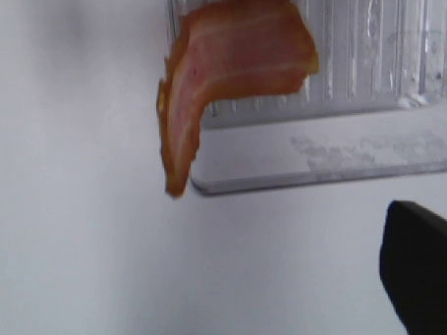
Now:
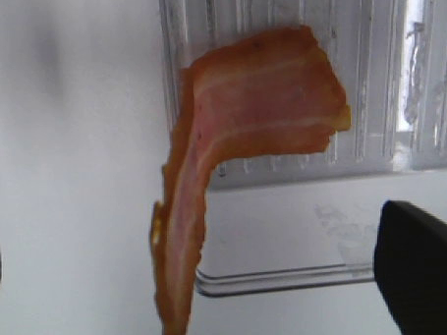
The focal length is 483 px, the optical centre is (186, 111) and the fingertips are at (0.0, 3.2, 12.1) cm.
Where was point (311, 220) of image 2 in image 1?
[287, 146]
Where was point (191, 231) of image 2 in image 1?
[188, 133]
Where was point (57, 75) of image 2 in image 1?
[81, 42]
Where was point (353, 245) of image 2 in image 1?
[319, 160]
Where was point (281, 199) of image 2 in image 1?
[263, 134]
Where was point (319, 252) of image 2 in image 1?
[292, 165]
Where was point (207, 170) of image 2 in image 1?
[202, 104]
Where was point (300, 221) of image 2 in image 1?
[277, 147]
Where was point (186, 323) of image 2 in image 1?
[184, 181]
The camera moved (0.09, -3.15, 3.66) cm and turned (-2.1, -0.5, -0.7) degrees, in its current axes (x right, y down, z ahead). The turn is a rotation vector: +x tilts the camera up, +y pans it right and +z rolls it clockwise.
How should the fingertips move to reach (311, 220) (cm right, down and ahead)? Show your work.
Match in image 1: (287, 146)
Lens distortion: small
Without the rotation = (287, 146) rotated by (2.1, 0.5, 0.7) degrees = (291, 130)
Disparity in y = 130 - 220 = -90 px
Pixels from centre = 130 - 111 = 19 px
Depth = (focal length * move down - pixels from centre * move ahead) / disparity = (483 * (-3.15) - 19 * 3.66) / (-90) = (-1521.45 - 69.54) / (-90) = -1590.99 / (-90) = 17.7 cm
Right of the camera = (x - centre x) * depth / focal length = (311 - 186) * 17.7 / 483 = 4.6 cm
Down from the camera = (y - centre y) * depth / focal length = (220 - 111) * 17.7 / 483 = 4.0 cm
Offset = (right, down, depth) - fingertips = (4.6, 4.0, 17.7) - (0.0, 3.2, 12.1) = (4.6, 0.8, 5.6) cm
If I closed now, would that point be between the fingertips? no
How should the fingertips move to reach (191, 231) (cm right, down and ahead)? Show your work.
Match in image 1: (188, 133)
Lens distortion: small
Without the rotation = (188, 133) rotated by (2.1, 0.5, 0.7) degrees = (192, 115)
Disparity in y = 115 - 231 = -116 px
Pixels from centre = 115 - 111 = 4 px
Depth = (focal length * move down - pixels from centre * move ahead) / disparity = (483 * (-3.15) - 4 * 3.66) / (-116) = (-1521.45 - 14.64) / (-116) = -1536.09 / (-116) = 13.2 cm
Right of the camera = (x - centre x) * depth / focal length = (191 - 186) * 13.2 / 483 = 0.1 cm
Down from the camera = (y - centre y) * depth / focal length = (231 - 111) * 13.2 / 483 = 3.3 cm
Offset = (right, down, depth) - fingertips = (0.1, 3.3, 13.2) - (0.0, 3.2, 12.1) = (0.1, 0.1, 1.1) cm
If I closed now, would that point be between the fingertips? maybe
